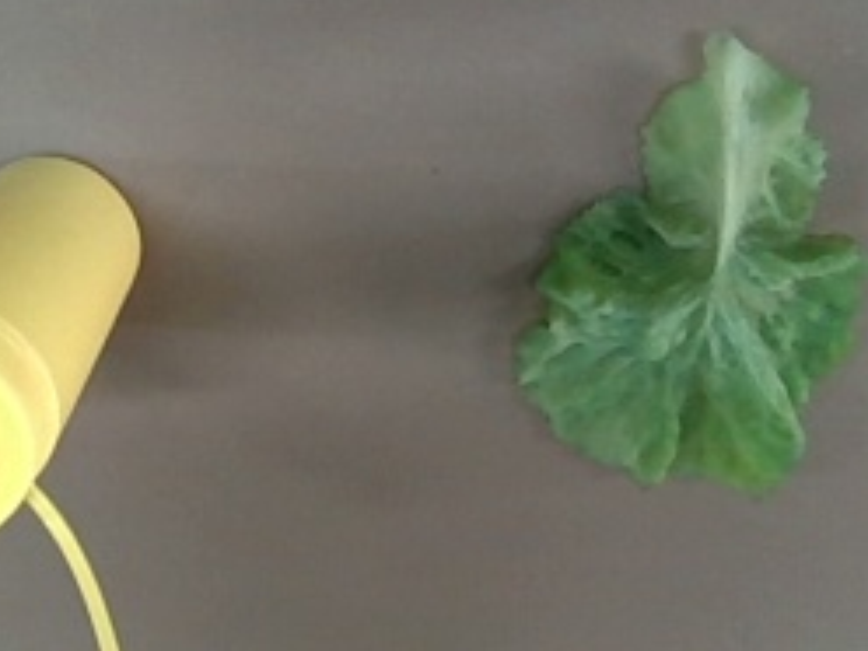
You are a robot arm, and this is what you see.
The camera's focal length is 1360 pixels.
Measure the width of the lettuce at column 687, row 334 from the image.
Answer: 11 centimetres.
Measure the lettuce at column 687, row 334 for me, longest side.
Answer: 16 centimetres.
